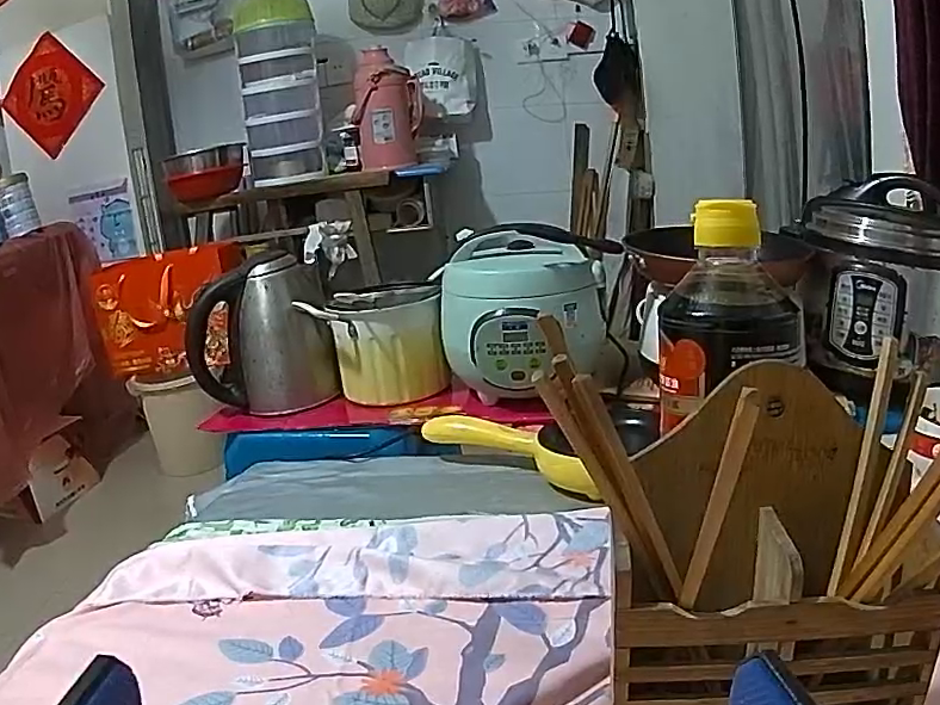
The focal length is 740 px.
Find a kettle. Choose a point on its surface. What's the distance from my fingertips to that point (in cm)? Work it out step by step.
Where the fingertips would meet: pixel (437, 647), depth ≈ 13.1 cm
Kettle: pixel (278, 346), depth ≈ 100.7 cm
Forward = object depth − fingertip depth = 100.7 − 13.1 = 87.6 cm
Right of the fingertips ≈ -22.4 cm
Down from the fingertips ≈ -18.8 cm
Total distance = √(forward² + right² + down²) = √(87.6² + (-22.4)² + (-18.8)²) = 92.4 cm
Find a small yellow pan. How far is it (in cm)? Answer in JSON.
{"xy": [509, 437], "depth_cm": 76.6}
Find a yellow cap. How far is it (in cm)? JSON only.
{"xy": [722, 222], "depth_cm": 32.6}
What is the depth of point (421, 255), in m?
2.270
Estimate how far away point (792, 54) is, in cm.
179.9
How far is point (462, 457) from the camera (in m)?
0.833
